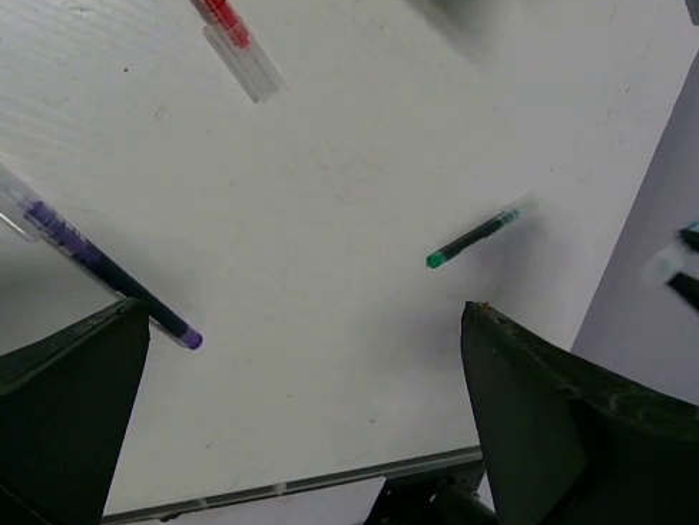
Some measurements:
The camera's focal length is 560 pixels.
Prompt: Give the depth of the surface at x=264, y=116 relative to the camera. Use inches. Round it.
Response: Close to 11 inches.

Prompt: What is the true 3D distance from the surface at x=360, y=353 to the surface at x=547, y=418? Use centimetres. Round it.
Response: Best guess: 31 centimetres.

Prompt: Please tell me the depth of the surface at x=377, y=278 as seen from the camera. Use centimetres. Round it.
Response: Maybe 38 centimetres.

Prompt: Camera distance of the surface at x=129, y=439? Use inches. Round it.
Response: Approximately 11 inches.

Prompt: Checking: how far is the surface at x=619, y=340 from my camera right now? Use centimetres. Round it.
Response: Close to 74 centimetres.

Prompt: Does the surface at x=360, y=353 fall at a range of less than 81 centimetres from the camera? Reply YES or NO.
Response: YES

